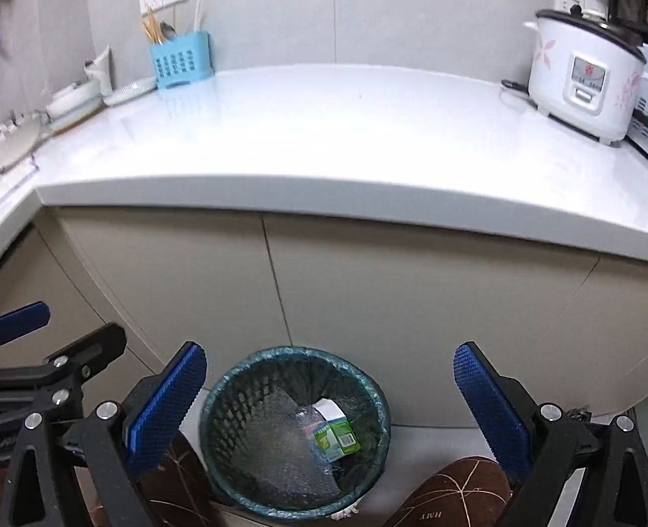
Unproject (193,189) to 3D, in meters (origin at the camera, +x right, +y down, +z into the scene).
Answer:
(-0.128, -0.072, 0.276)

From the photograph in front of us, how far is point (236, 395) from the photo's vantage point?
478 millimetres

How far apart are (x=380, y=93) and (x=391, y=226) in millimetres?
272

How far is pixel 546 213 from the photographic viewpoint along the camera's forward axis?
21.6 cm

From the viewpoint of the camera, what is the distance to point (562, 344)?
0.36 meters

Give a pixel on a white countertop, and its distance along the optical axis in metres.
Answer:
[350,135], 0.304 metres

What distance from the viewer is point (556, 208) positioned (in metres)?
0.21

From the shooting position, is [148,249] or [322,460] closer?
[148,249]

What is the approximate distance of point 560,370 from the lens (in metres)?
0.42

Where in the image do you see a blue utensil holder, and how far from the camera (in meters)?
(180, 62), 0.589 meters

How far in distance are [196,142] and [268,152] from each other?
4.38 inches

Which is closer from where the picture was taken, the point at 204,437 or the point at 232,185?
the point at 232,185

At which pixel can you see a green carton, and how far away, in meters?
[338,440], 0.494 meters

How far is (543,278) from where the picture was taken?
11.16 inches

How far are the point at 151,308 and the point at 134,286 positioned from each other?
6.5 cm

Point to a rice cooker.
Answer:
(580, 79)

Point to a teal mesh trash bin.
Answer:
(220, 435)

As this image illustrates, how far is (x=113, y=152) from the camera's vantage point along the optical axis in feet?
1.14

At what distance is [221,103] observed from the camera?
433 millimetres

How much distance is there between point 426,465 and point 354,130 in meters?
0.77

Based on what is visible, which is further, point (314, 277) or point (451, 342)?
point (451, 342)

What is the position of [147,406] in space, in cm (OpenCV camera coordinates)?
(-4.9, 4.0, 6.9)
